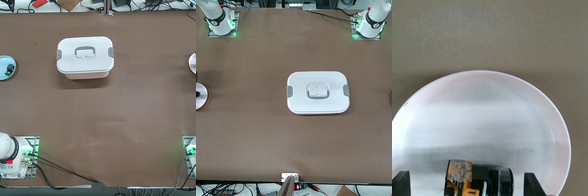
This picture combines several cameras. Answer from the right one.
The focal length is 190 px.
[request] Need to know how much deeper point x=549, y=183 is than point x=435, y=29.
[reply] 3.3 cm
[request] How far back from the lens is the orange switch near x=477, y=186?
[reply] 17.9 cm
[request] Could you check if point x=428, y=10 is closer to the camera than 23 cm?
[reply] yes
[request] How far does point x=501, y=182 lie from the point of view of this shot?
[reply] 18.6 cm
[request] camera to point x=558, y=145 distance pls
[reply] 20.2 cm
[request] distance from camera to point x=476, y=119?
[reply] 19.9 cm
